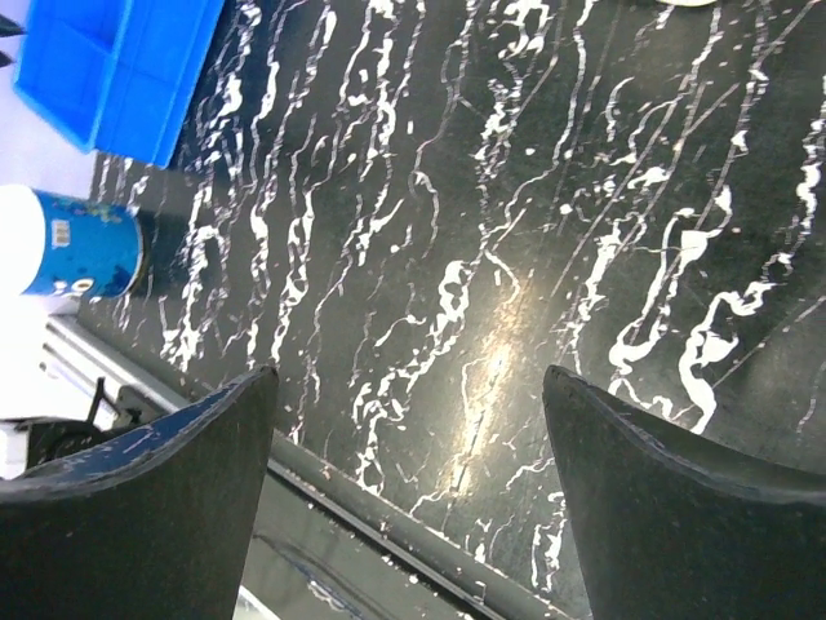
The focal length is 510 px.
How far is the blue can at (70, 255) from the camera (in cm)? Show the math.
Actual size ≈ 10.3 cm
Endpoints: (69, 294), (72, 197)
Apparent size = √((72 − 69)² + (294 − 197)²) = 97 px
Depth = focal length × actual size ÷ apparent size = 510 × 10.3 ÷ 97 = 54.2 cm
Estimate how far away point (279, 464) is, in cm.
47.6
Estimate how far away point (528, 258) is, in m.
0.346
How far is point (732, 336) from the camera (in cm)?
28.5
